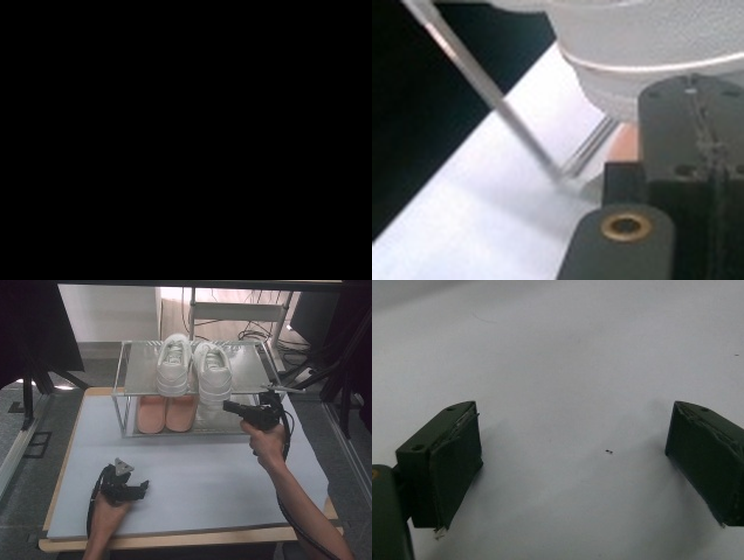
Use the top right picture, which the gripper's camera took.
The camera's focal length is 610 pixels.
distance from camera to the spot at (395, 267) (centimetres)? 52.9cm
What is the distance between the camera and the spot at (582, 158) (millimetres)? 477mm
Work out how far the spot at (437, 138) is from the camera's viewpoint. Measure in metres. 1.448m
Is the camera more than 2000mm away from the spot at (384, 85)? no
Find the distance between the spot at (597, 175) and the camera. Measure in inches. 18.0in
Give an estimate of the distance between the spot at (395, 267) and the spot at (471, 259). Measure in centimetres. 8.6cm
